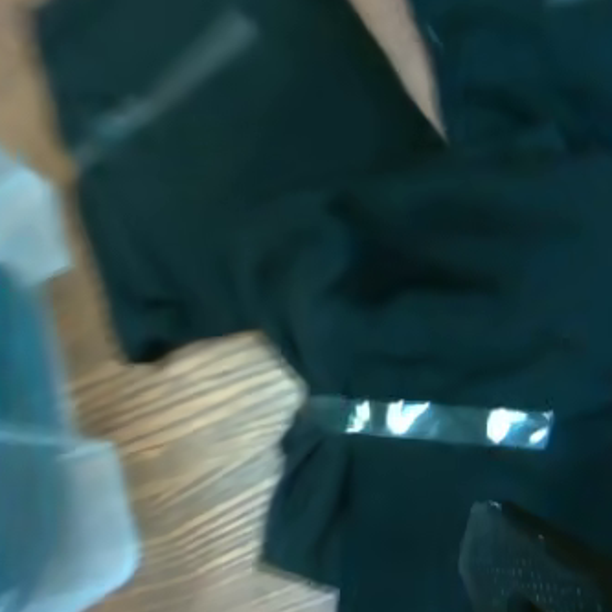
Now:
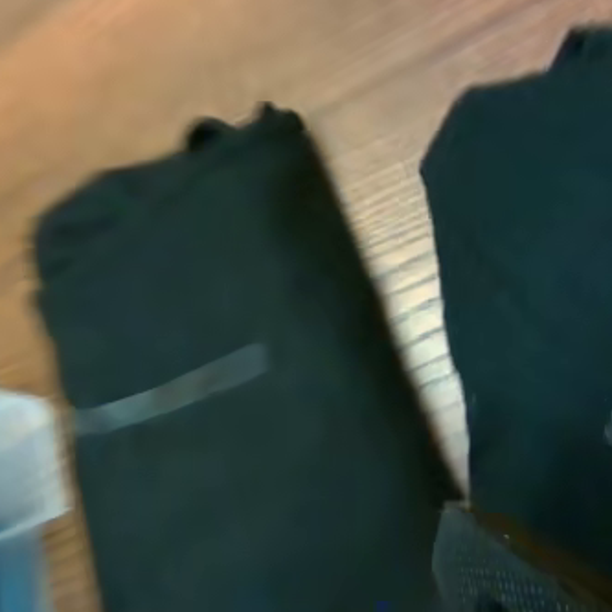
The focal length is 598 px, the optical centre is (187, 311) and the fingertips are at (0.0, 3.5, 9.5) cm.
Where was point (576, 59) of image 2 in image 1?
out of view
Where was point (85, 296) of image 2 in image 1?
[80, 3]
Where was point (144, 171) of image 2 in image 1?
out of view
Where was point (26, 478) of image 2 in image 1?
[33, 243]
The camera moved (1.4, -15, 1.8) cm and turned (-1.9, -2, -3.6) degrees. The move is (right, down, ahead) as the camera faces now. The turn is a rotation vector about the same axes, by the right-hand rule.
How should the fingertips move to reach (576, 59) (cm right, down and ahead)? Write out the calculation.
Match in image 1: out of view, so can't triangulate
Estimated depth ≈ 20.7 cm
Right of the camera ≈ 13.6 cm
Down from the camera ≈ -8.8 cm
Offset = (right, down, depth) - fingertips = (13.6, -8.8, 20.7) - (0.0, 3.5, 9.5) = (13.6, -12.3, 11.2) cm
Between the fingers? no
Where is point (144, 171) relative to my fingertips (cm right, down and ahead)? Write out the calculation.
Match in image 1: out of view, so can't triangulate
Estimated depth ≈ 29.0 cm
Right of the camera = (x - centre x) * depth / focal length = (144 - 187) * 29.0 / 598 = -2.1 cm
Down from the camera = (y - centre y) * depth / focal length = (171 - 311) * 29.0 / 598 = -6.8 cm
Offset = (right, down, depth) - fingertips = (-2.1, -6.8, 29.0) - (0.0, 3.5, 9.5) = (-2.1, -10.3, 19.5) cm
Between the fingers? no
